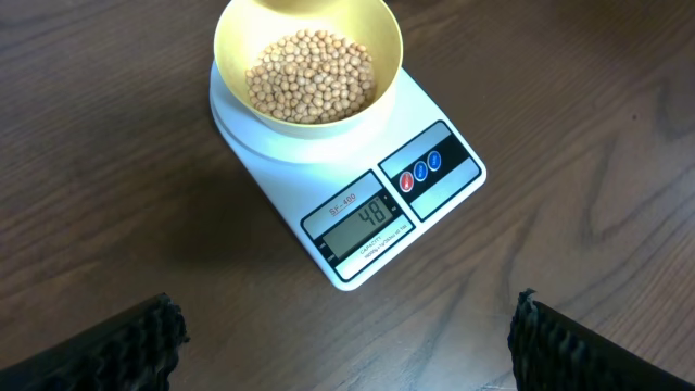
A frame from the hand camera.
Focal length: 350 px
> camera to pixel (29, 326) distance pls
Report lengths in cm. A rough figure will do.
Looks like 24 centimeters.
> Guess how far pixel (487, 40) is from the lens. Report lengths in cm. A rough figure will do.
The depth is 34 centimeters.
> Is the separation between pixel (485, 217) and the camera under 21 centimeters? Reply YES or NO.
NO
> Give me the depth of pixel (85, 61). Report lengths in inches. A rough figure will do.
Close to 12 inches.
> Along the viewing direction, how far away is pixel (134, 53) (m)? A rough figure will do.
Close to 0.31 meters.
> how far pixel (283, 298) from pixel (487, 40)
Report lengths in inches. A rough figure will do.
It comes to 12 inches.
